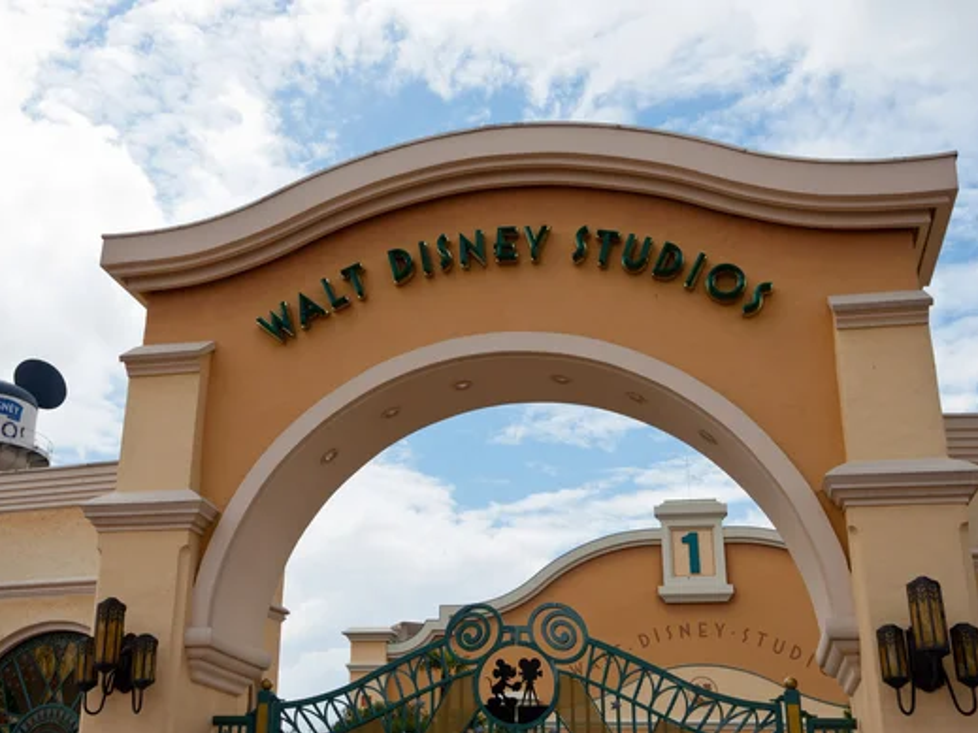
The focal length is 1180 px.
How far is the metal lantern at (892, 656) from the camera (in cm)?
731.6
